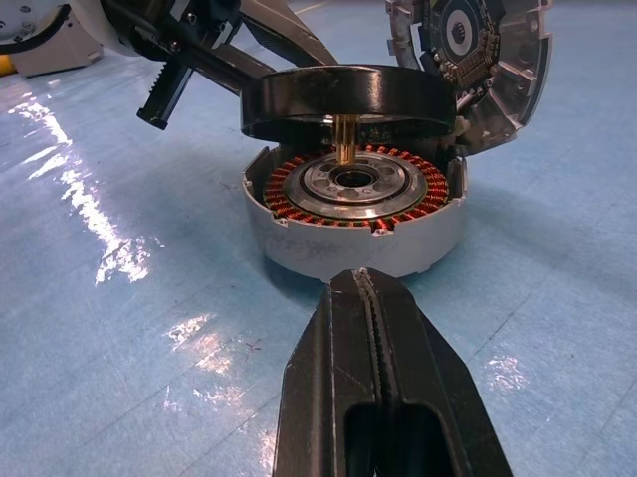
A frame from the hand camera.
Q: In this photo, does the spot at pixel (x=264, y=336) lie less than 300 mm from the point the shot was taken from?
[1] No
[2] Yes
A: 2
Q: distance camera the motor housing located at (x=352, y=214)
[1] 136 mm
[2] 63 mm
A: 1
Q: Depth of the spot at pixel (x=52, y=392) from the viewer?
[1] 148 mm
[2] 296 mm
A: 1
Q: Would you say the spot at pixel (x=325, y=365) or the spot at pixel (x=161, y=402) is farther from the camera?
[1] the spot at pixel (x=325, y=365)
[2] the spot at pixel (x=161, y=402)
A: 2
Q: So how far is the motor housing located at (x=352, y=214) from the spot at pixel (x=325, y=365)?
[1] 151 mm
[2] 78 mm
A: 2
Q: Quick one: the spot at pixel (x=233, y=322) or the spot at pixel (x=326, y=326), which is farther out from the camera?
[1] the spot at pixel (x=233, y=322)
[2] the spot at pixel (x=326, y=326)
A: 1
